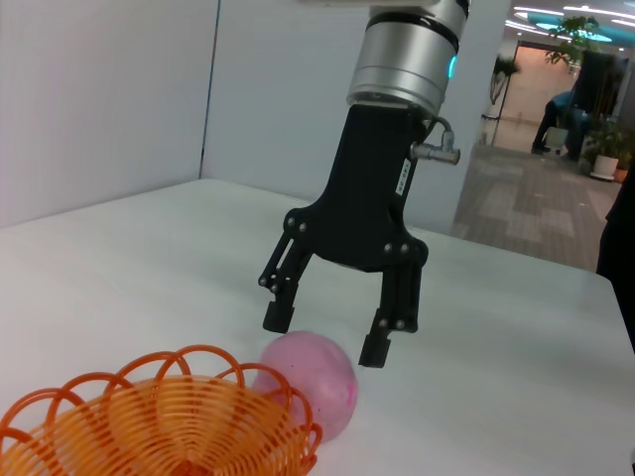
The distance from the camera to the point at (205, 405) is 30.0 cm.
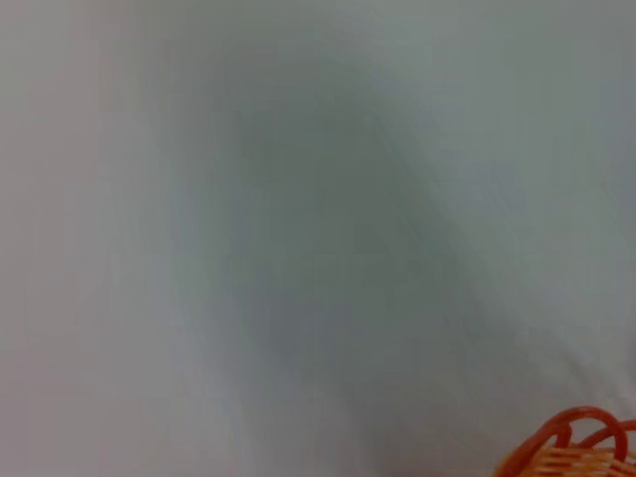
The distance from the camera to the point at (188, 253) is 25.5 cm.
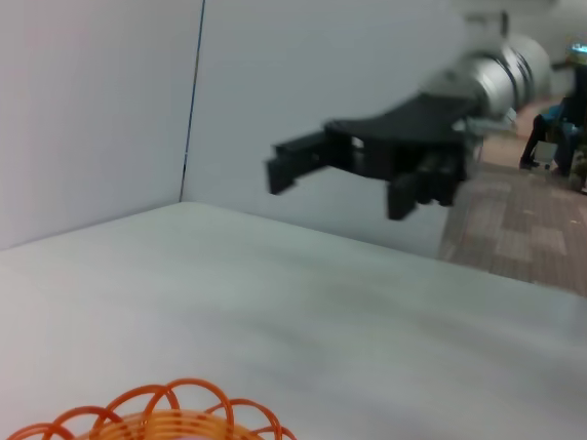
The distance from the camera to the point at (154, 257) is 62.7 cm.
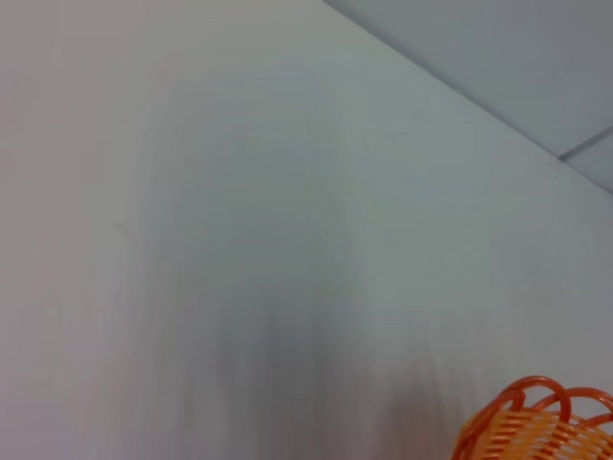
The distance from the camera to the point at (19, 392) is 16.2 cm.
